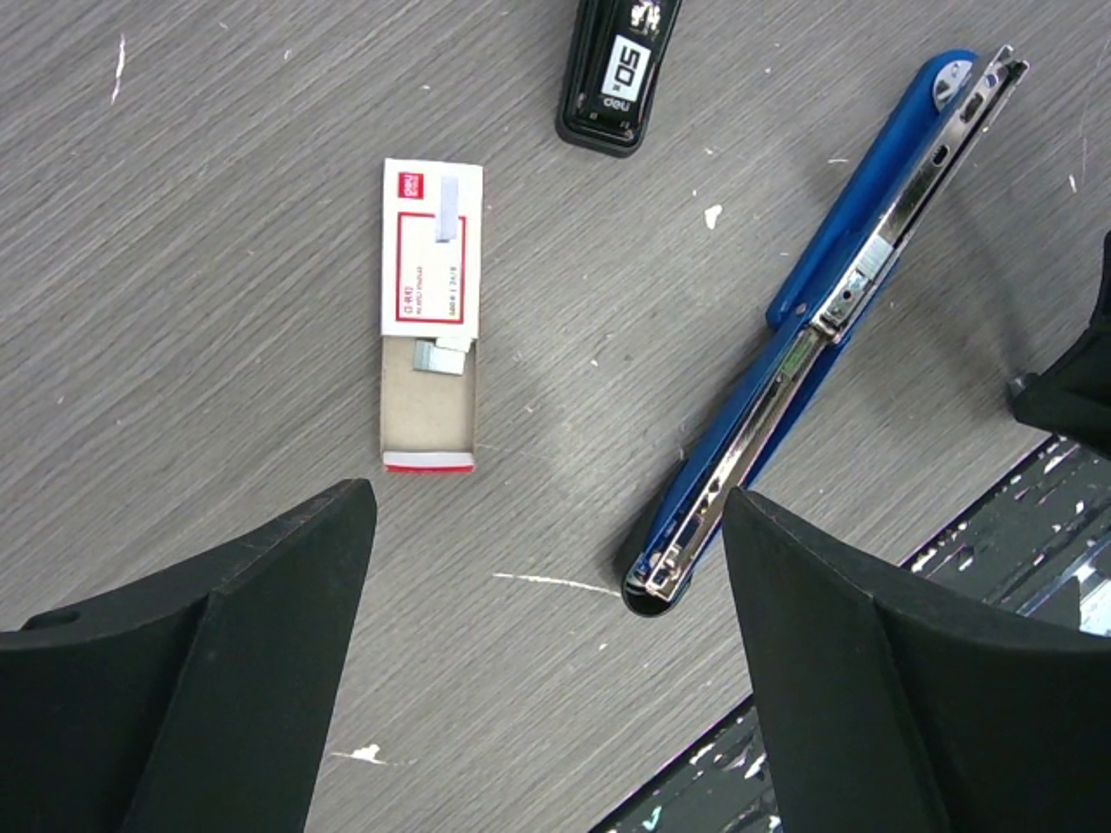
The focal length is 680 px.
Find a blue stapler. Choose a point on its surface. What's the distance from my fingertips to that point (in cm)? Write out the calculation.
Where the fingertips would meet: at (545, 496), depth: about 14.9 cm
Blue stapler: at (959, 94), depth: about 28.9 cm
Ahead = object depth - fingertip depth = 28.9 - 14.9 = 14.0 cm
Right of the fingertips: about 17.5 cm
Down from the fingertips: about -15.6 cm
Total distance = sqrt(ahead^2 + right^2 + down^2) = sqrt(14.0^2 + 17.5^2 + (-15.6)^2) = 27.3 cm
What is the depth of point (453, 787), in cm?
30.4
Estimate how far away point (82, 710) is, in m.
0.06
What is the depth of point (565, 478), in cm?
29.9
